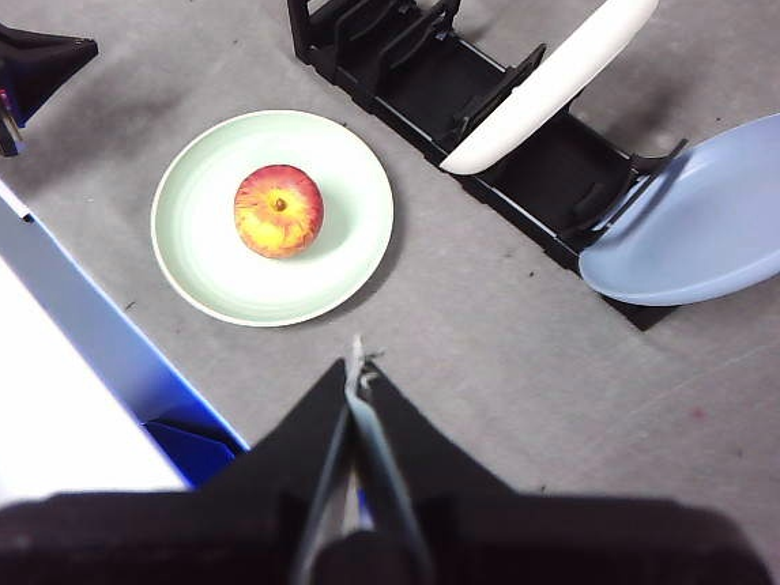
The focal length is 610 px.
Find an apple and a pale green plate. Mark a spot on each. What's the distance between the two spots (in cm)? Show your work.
Apple: pixel (279, 203), depth ≈ 46.5 cm
Pale green plate: pixel (240, 286), depth ≈ 50.0 cm
Offset across the image ≈ 7.4 cm
Depth offset = 50.0 − 46.5 = 3.5 cm
Total distance = √(offset across the image² + depth offset²) = √(7.4² + 3.5²) = 8.2 cm
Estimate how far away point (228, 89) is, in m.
0.584
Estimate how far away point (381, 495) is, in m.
0.093
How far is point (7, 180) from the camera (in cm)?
54.3
